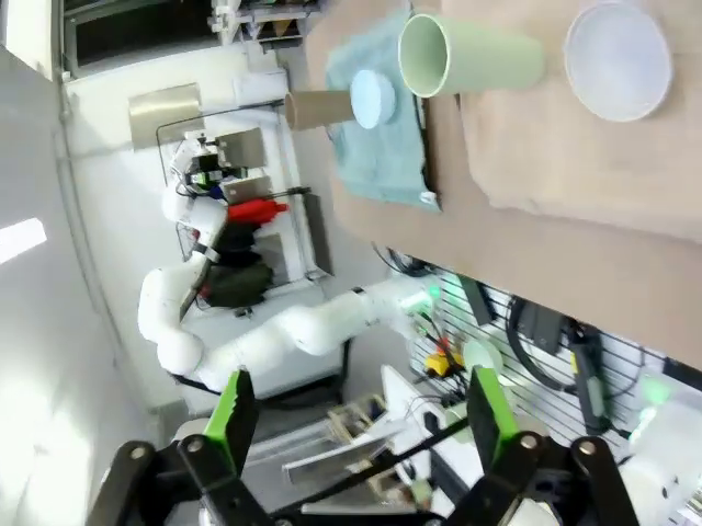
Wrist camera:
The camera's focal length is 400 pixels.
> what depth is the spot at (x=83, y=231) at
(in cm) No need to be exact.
384
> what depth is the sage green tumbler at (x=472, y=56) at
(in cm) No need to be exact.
33
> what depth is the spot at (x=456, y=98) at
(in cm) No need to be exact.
51
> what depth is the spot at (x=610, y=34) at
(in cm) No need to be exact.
29
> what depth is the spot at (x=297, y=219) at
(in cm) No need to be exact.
466
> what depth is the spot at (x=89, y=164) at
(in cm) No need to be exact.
372
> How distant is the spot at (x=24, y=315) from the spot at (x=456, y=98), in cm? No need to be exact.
369
